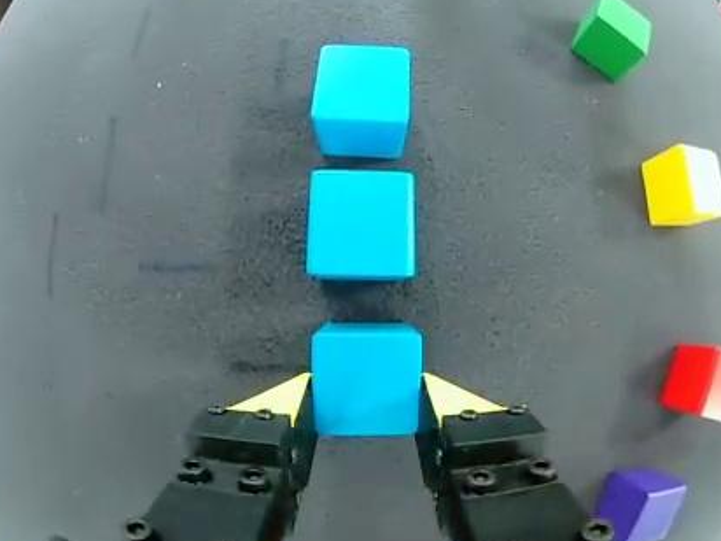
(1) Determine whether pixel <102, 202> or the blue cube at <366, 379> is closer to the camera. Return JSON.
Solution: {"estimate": "blue cube at <366, 379>"}
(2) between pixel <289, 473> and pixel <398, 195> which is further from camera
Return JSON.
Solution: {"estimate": "pixel <398, 195>"}
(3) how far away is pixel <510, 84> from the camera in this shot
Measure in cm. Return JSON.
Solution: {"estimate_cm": 13.6}
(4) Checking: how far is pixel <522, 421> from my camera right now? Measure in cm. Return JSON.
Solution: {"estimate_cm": 7.4}
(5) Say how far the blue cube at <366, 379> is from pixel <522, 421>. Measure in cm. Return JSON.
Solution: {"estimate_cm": 4.2}
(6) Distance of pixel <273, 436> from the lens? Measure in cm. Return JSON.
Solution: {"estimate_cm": 7.3}
